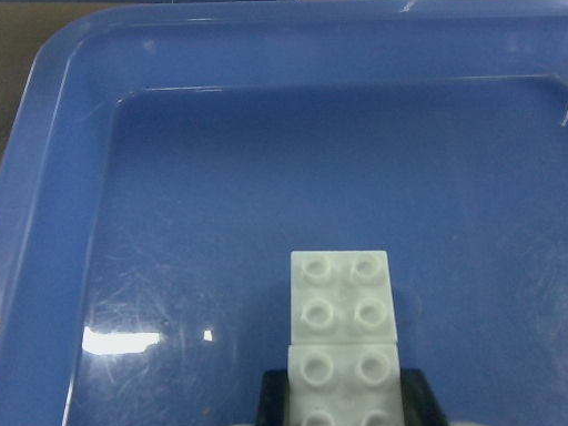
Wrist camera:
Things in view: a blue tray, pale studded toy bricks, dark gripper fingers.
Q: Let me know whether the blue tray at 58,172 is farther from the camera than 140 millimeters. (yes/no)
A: yes
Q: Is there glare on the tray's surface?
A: Yes, at the lower left.
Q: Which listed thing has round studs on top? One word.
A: Bricks
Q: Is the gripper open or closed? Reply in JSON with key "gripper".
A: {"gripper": "open"}
